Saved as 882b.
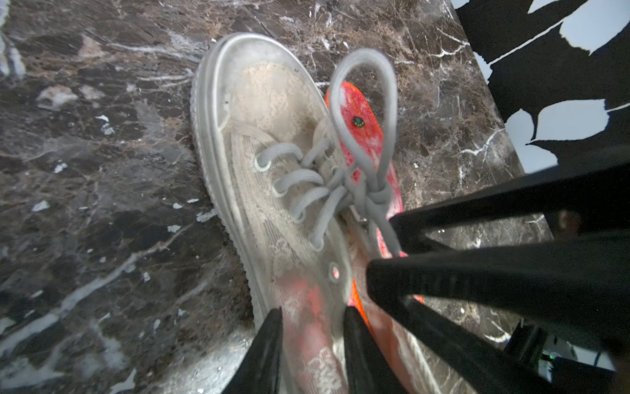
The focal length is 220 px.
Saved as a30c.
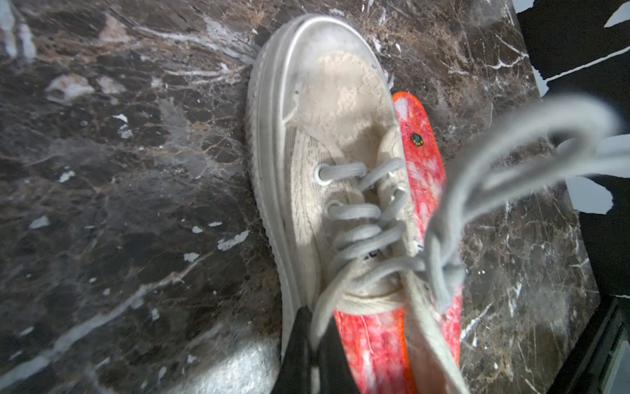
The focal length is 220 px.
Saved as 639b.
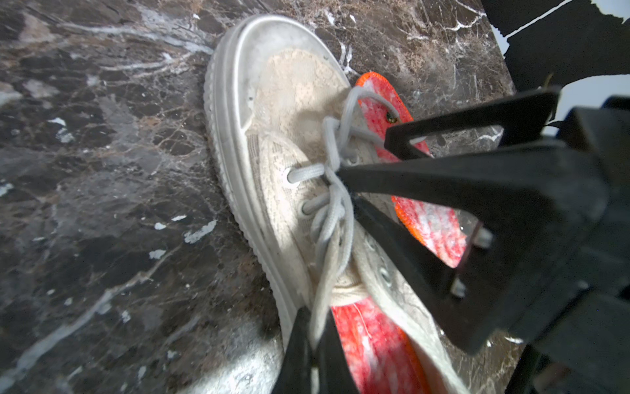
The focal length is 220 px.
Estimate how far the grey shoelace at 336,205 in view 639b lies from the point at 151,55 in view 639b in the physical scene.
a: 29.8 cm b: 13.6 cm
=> b
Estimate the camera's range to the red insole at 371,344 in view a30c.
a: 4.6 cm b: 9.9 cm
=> b
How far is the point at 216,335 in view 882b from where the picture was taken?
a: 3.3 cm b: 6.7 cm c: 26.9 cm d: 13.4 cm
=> d
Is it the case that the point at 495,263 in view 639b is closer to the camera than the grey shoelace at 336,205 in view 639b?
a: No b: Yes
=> b
